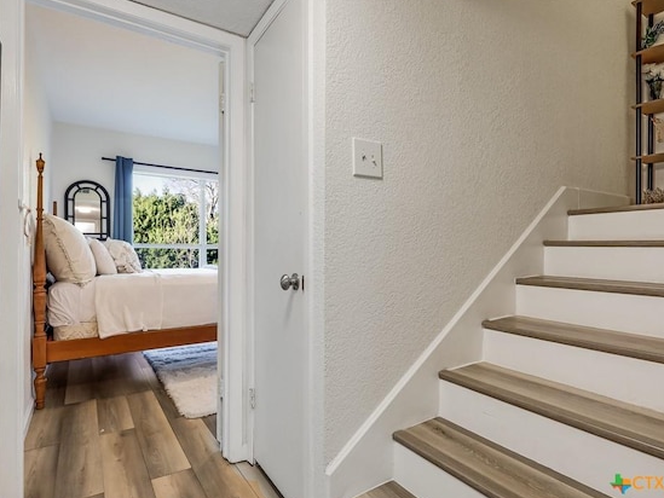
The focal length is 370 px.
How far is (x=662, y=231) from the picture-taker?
1687 millimetres

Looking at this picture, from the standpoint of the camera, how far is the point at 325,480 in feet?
4.07

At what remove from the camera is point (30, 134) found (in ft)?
8.08

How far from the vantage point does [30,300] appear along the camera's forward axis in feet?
7.36

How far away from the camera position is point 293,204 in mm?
1381

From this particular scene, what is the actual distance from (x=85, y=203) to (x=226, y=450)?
15.1 ft

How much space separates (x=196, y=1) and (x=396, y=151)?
1020 millimetres

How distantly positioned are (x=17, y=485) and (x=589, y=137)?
3.02 metres

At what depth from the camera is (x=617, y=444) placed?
99 cm

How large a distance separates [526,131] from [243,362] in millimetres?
1737

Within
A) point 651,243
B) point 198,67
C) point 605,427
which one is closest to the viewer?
point 605,427

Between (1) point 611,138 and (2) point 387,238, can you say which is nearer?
(2) point 387,238

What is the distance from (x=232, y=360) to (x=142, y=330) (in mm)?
1351

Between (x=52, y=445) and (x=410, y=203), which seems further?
(x=52, y=445)

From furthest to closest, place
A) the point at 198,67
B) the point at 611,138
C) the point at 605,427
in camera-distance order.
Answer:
the point at 198,67 > the point at 611,138 > the point at 605,427

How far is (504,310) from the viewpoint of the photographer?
1695mm

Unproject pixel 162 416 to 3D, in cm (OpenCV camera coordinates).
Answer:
(-100, 99, 216)

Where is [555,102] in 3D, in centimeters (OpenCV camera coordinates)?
(115, -75, 192)

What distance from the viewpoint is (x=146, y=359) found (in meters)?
3.27

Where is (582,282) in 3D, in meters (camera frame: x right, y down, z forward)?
(1.04, 0.14, 1.55)

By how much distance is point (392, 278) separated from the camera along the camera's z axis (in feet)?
4.53

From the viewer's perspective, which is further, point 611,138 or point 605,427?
point 611,138

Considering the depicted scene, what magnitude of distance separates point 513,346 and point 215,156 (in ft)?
18.1
